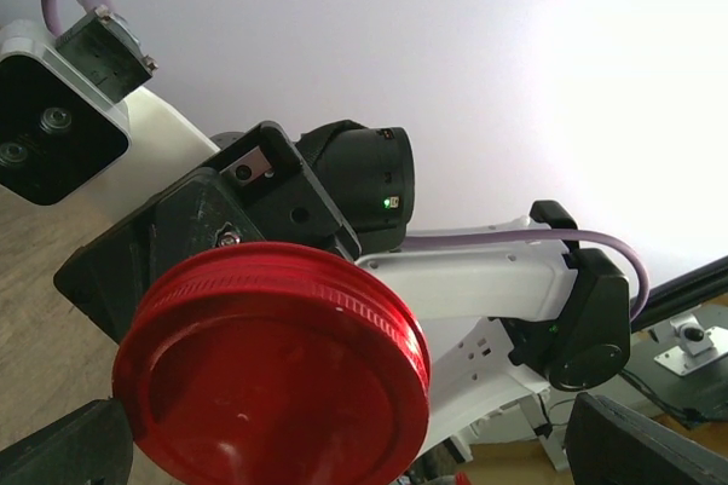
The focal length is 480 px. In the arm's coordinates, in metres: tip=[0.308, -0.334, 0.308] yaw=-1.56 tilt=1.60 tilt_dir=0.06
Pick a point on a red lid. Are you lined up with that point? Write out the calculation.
Red lid: at (272, 367)
Where the gripper would land if lowered straight down: (348, 426)
Offset right in the picture ≈ -0.021 m
Offset up in the picture ≈ -0.003 m
Picture right, in the arm's axes = (cos(yaw), sin(yaw)) = (cos(-1.56), sin(-1.56)) = (0.011, -1.000)
Picture up, in the arm's axes = (-sin(yaw), cos(yaw)) = (1.000, 0.011)
Move = offset right × picture right + offset up × picture up = -0.021 × (0.011, -1.000) + (-0.003) × (1.000, 0.011) = (-0.003, 0.021) m
Target = tip + move = (0.308, -0.334) + (-0.003, 0.021) = (0.305, -0.313) m
Length of the move = √((-0.003)² + 0.021²) = 0.021 m
Lined up (within 0.02 m)? 0.021 ≥ 0.02, so no
